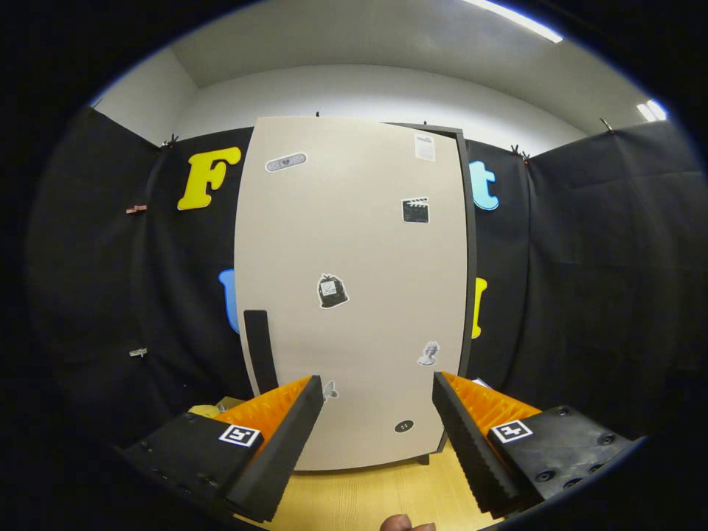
[INFO] the spot at pixel (212, 403)/the spot at pixel (535, 271) closer to camera: spot at pixel (212, 403)
[INFO] the spot at pixel (529, 368) distance from lens (centimetres): 89.8
[INFO] Distance (the spot at pixel (516, 316), the spot at pixel (187, 184)) (centimetres): 167.6
[INFO] depth at the spot at pixel (501, 128) (centimetres): 99.6
[INFO] relative depth the spot at pixel (504, 181) wrt the spot at pixel (187, 184) (centimetres): 21.6
